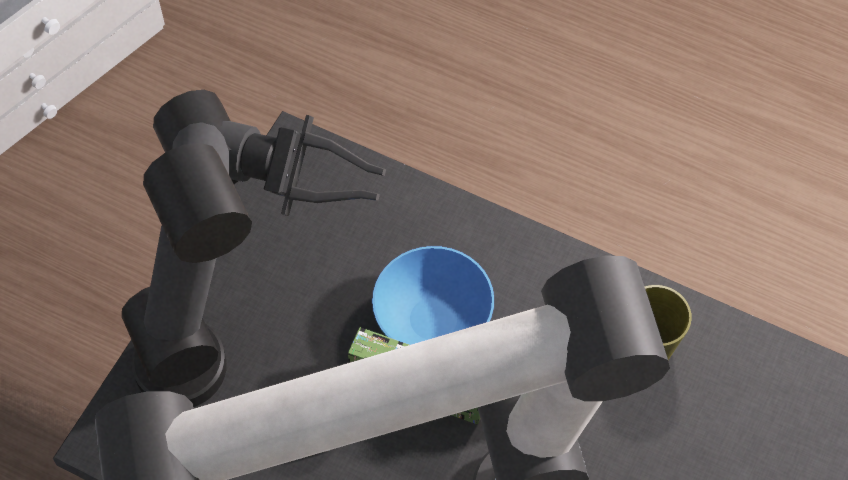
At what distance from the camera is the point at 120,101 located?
10.601 ft

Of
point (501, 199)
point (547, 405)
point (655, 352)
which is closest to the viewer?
point (655, 352)

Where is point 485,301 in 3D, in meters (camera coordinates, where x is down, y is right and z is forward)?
(0.085, 0.085, 2.253)

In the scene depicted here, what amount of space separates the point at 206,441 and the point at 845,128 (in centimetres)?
183.2

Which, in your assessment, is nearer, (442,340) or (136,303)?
(442,340)

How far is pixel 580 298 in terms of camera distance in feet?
5.603

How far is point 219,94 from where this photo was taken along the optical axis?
10.620 ft

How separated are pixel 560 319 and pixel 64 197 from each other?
64.80 inches

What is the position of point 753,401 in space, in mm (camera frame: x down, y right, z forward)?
(218, 446, 2217)

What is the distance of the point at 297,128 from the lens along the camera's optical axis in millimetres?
2436

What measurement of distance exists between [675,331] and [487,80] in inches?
44.54

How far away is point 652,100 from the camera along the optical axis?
10.564 ft

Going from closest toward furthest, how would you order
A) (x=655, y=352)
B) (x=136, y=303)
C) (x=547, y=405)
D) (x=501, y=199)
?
(x=655, y=352) < (x=547, y=405) < (x=136, y=303) < (x=501, y=199)

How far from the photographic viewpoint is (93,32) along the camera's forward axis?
123.43 inches

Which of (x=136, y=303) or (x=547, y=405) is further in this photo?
(x=136, y=303)

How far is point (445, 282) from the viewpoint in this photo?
229.4cm

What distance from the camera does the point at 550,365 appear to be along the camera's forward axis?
1.712 metres

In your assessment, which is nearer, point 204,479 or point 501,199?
point 204,479

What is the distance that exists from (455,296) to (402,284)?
0.076 meters

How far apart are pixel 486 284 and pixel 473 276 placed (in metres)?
0.030

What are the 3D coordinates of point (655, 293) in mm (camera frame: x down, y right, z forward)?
(72, 311, 2200)

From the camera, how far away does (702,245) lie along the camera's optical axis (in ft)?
10.048

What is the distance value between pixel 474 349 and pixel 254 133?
1.805ft
